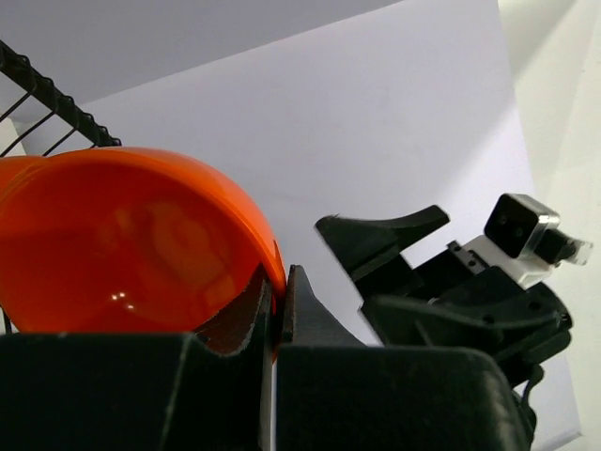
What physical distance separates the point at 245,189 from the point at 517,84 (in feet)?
1.983

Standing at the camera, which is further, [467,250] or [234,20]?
[234,20]

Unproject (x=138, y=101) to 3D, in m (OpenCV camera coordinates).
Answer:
(-0.283, -0.224, 0.643)

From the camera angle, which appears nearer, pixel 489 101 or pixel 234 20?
pixel 234 20

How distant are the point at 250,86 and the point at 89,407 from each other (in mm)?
684

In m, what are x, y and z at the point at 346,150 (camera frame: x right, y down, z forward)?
(0.087, -0.143, 0.685)

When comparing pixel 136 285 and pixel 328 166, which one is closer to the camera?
pixel 136 285

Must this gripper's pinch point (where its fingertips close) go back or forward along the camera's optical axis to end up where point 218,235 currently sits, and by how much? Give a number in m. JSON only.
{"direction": "forward", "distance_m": 0.023}

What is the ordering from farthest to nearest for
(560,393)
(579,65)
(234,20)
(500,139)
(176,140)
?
(560,393), (579,65), (500,139), (176,140), (234,20)

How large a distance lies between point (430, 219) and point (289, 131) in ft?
1.377

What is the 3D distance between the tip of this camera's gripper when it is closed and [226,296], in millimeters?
41

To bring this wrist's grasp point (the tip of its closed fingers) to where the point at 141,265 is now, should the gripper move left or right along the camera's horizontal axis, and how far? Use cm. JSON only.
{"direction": "left", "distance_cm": 7.2}

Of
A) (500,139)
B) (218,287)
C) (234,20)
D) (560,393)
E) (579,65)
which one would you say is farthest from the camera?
(560,393)

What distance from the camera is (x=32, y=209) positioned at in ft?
0.452

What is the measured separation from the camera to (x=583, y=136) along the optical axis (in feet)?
2.582

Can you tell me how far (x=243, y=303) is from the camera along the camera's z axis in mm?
100

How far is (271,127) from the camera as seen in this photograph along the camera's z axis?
667 mm

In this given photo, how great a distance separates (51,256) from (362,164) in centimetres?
59.5

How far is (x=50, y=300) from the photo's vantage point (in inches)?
6.19

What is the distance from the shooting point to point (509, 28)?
2.408 feet

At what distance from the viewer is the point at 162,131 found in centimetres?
65.2

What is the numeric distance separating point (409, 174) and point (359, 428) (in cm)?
71.4

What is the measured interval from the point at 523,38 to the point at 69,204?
35.26 inches

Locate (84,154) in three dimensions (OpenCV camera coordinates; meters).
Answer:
(-0.066, -0.023, 0.113)

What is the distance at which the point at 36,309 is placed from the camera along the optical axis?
6.04 inches

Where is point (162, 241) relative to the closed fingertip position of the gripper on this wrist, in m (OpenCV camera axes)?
(-0.061, -0.011, 0.030)

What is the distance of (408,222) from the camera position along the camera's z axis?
0.309 meters
